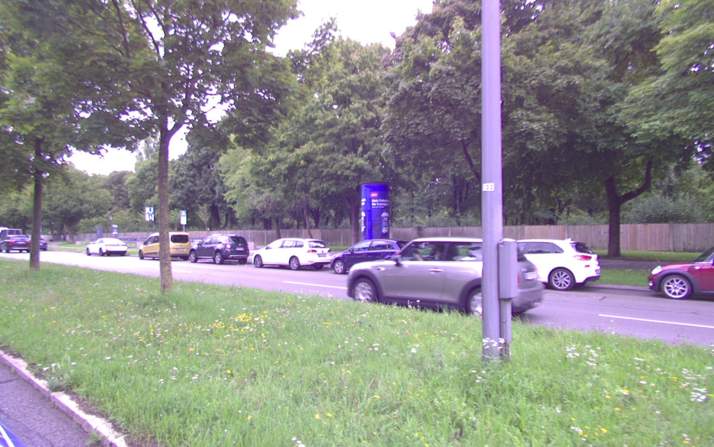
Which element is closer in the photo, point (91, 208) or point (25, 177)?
point (25, 177)

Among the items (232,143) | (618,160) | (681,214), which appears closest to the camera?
(232,143)

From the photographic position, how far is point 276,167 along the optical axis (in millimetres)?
27023

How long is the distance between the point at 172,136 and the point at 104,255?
3159cm

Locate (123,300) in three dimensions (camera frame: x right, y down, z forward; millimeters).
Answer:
(-4335, 1386, 7793)

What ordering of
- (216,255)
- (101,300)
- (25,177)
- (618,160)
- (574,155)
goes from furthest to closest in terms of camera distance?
(216,255), (618,160), (574,155), (25,177), (101,300)

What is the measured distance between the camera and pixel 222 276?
1639cm

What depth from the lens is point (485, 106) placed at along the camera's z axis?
11.9 ft

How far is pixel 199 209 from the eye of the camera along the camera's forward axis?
5598 cm

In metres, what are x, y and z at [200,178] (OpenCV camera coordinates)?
(-24.33, -6.76, 65.82)

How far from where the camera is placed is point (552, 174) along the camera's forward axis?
19.0 m

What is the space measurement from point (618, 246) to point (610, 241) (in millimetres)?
372

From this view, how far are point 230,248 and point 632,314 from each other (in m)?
19.4

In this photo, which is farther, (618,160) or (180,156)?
(180,156)

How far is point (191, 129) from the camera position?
663 cm

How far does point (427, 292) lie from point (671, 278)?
7.21 metres

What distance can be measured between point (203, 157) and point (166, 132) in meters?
60.5

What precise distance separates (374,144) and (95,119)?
781 inches

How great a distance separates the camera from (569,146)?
19339 millimetres

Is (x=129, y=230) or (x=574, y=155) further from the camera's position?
(x=129, y=230)

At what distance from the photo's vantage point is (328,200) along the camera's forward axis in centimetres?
3376

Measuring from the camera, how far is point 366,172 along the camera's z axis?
82.1ft

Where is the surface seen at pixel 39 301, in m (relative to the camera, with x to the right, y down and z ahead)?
(-5.98, 1.43, 7.85)
